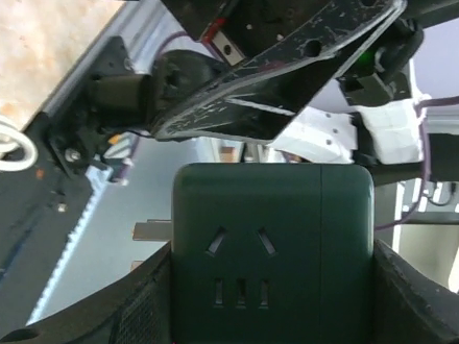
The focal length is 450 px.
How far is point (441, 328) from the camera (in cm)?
8.1
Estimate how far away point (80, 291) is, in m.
0.479
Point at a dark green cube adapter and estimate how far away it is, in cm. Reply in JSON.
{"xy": [272, 220], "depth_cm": 12.3}
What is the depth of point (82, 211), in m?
0.481
